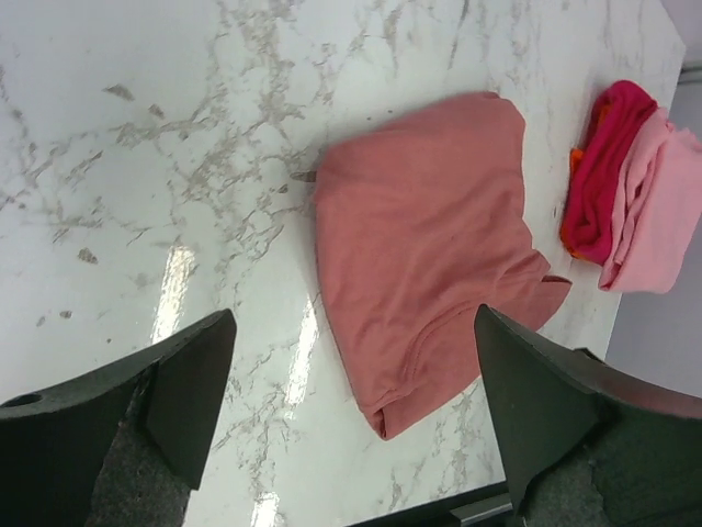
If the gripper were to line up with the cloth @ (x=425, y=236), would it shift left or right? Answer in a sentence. The cloth @ (x=425, y=236) lies to the gripper's right.
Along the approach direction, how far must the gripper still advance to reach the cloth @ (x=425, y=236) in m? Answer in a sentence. Projected onto the approach axis, the distance from the fingertips to the cloth @ (x=425, y=236) comes to 0.169 metres.
